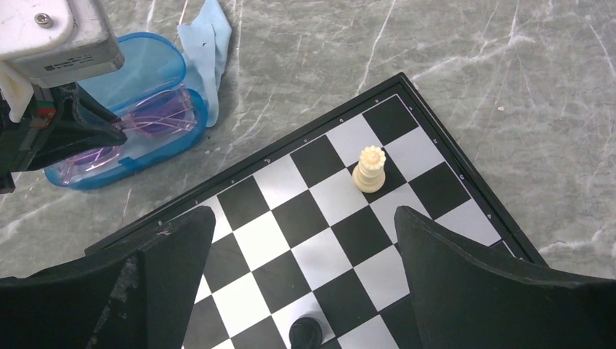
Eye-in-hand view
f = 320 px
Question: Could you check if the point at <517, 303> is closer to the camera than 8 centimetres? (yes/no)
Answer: Yes

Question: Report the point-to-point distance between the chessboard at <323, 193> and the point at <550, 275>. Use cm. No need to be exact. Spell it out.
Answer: Nineteen centimetres

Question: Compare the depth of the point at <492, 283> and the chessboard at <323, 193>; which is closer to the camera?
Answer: The point at <492, 283>

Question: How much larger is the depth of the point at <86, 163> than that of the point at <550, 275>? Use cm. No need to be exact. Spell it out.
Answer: Twenty-two centimetres

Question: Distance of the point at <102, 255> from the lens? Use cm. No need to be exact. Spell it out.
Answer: Nine centimetres

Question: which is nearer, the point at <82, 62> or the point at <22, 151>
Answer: The point at <82, 62>

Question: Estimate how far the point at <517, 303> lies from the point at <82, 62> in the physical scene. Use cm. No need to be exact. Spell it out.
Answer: Nineteen centimetres

